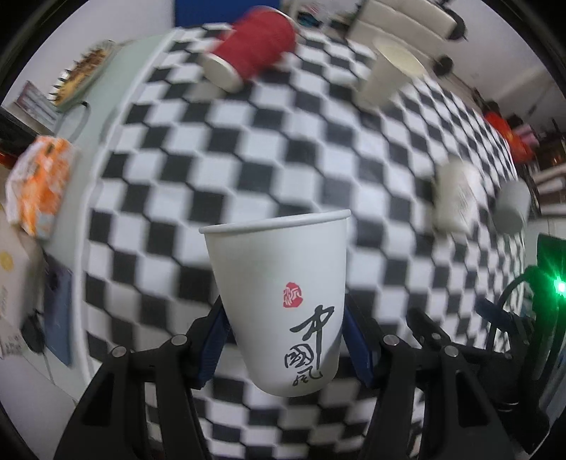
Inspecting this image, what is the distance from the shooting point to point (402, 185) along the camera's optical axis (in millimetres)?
233

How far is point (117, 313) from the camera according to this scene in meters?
0.181

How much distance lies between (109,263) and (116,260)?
0.012 metres

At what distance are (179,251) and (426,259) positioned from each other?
27.9cm

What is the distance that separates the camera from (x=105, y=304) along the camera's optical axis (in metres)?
0.179

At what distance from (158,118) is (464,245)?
1.474ft

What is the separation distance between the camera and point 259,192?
211mm

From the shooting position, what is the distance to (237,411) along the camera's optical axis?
0.604 feet

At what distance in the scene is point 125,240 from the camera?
0.190 metres

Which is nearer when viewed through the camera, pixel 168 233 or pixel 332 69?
pixel 168 233

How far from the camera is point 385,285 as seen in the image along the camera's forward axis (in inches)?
8.50

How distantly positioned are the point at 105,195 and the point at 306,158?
24.0 cm

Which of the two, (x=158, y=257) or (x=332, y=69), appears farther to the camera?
(x=332, y=69)

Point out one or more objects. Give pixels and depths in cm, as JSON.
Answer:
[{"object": "checkered tablecloth", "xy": [247, 149], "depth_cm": 21.4}]

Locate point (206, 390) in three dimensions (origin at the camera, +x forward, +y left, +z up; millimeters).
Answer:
(182, 84, -163)

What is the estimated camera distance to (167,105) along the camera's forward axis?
20.7 cm

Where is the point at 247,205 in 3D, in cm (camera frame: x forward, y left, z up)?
(20.8, 3.7, 3.4)
